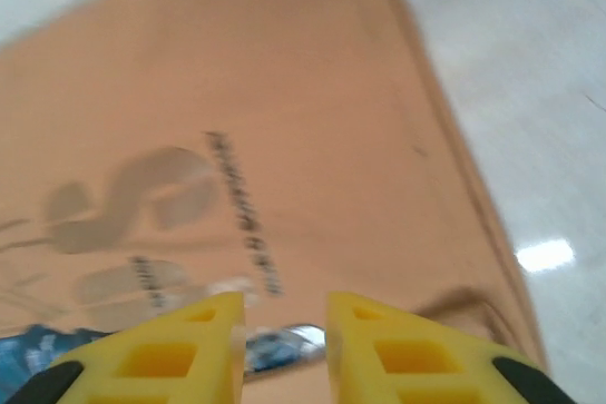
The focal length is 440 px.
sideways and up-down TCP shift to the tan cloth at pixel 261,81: left: 9 millimeters and up: 14 millimeters
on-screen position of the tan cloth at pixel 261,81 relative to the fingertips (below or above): above
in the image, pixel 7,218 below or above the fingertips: above
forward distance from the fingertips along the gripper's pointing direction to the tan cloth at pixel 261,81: 117 millimeters
